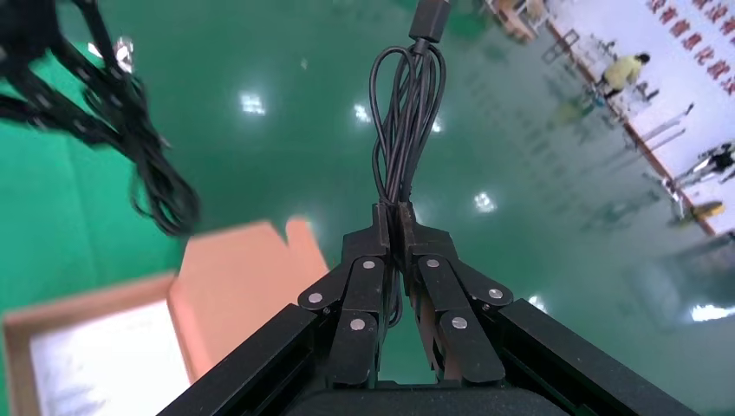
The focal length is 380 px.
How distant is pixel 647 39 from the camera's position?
402.3 centimetres

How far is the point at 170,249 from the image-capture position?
58.9 centimetres

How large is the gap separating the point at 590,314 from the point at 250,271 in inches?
40.30

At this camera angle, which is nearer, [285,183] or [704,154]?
[285,183]

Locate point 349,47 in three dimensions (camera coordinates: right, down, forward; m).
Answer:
(-0.070, -0.570, 1.300)

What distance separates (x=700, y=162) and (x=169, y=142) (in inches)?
202.27

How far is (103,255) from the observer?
0.53 metres

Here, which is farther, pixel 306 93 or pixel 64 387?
pixel 306 93

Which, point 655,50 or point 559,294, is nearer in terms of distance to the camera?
point 559,294

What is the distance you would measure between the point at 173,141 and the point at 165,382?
0.42 meters

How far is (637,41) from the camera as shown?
13.354ft

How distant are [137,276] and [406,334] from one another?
0.46 meters

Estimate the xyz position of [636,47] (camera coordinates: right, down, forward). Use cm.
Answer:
(291.4, -180.5, 408.9)

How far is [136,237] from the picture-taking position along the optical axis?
1.873 ft

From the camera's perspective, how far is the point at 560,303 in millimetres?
1053

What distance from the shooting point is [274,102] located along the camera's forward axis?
36.06 inches

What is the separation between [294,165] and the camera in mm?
843
